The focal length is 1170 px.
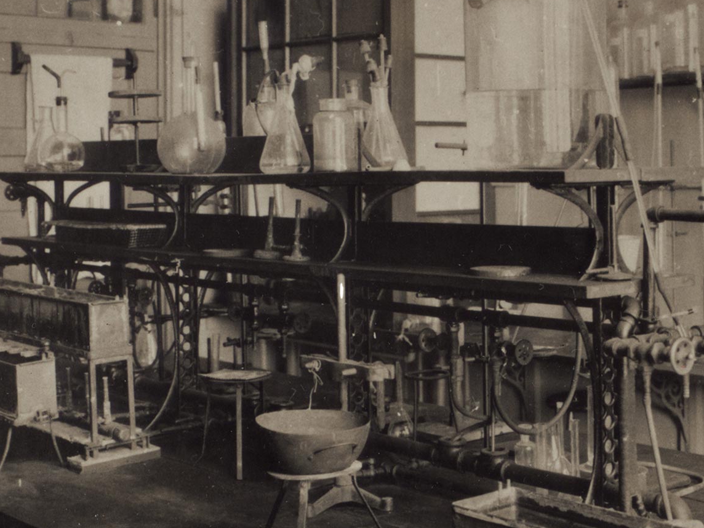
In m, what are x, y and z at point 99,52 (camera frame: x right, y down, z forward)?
(-1.20, -1.01, 5.77)

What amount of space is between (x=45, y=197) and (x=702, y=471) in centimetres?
247

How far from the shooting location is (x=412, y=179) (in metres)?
2.70

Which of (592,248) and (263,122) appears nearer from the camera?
(592,248)

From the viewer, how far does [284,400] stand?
371cm

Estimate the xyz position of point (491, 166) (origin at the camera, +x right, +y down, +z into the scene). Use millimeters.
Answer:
(320, -224, 2676)

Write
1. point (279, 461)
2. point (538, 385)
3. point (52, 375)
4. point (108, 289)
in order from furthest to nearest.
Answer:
point (538, 385) > point (108, 289) > point (52, 375) > point (279, 461)

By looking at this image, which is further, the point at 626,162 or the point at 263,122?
the point at 263,122

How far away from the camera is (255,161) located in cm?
347

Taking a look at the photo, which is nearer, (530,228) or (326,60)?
(530,228)

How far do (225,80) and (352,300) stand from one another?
134 inches

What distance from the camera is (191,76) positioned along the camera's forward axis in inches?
131

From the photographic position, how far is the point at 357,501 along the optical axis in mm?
2594

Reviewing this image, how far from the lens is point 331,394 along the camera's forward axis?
12.7ft

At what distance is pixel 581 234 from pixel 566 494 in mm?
597

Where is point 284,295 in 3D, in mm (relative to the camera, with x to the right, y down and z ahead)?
(-188, 88, 3322)

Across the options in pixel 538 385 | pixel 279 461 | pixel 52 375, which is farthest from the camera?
pixel 538 385

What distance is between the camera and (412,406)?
10.6ft

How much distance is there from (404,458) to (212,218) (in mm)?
1103

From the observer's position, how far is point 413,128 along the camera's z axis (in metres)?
5.47

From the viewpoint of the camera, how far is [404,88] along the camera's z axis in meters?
5.46

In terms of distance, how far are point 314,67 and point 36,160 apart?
7.13ft

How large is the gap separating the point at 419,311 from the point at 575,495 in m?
0.60
